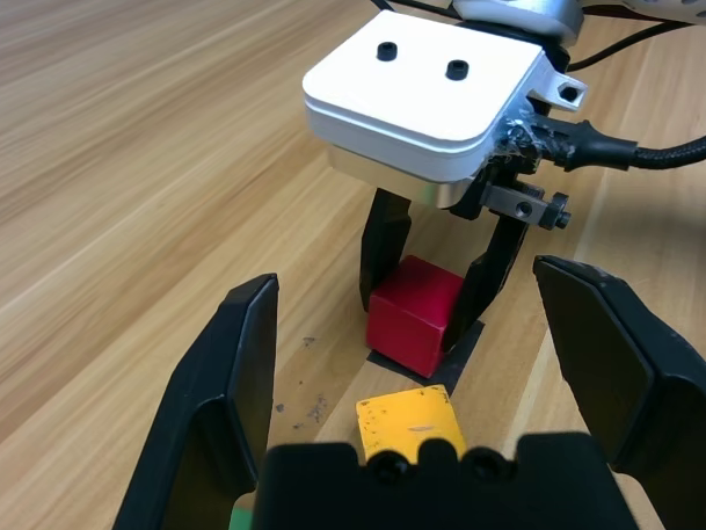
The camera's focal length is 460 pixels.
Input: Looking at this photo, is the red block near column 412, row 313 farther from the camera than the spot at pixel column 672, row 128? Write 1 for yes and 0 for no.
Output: 0
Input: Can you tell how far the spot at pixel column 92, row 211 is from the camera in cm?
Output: I'd say 34.9 centimetres.
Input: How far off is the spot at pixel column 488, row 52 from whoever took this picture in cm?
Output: Roughly 14.7 centimetres.
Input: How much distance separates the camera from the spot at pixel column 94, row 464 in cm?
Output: Estimated at 21.7 centimetres.
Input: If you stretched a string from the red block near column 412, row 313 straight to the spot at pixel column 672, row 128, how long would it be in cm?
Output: Estimated: 34.3 centimetres.
